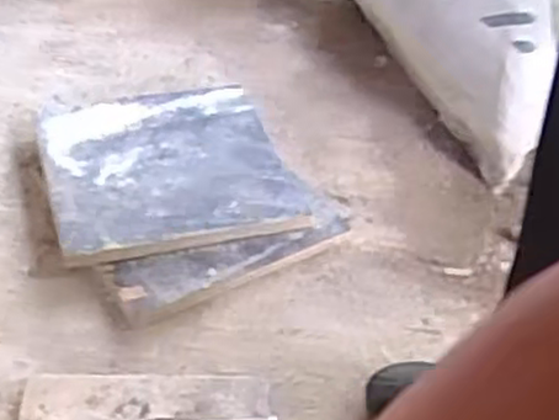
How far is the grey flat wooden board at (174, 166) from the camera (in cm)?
97.8
